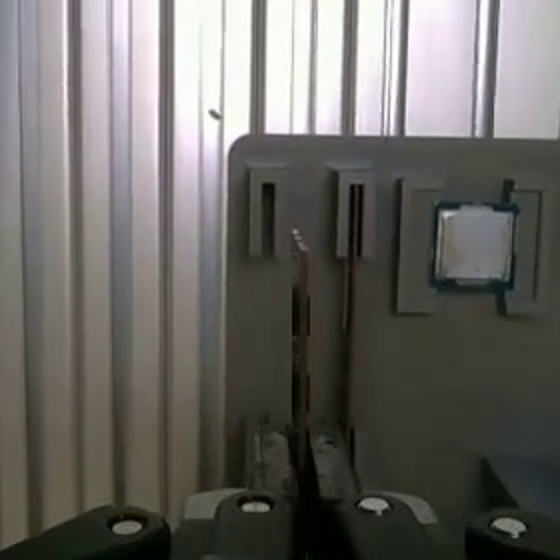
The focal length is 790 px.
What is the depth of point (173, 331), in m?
0.356
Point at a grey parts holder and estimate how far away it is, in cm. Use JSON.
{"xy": [459, 379], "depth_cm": 35.2}
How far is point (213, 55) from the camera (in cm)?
34.3
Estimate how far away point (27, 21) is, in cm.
34.2
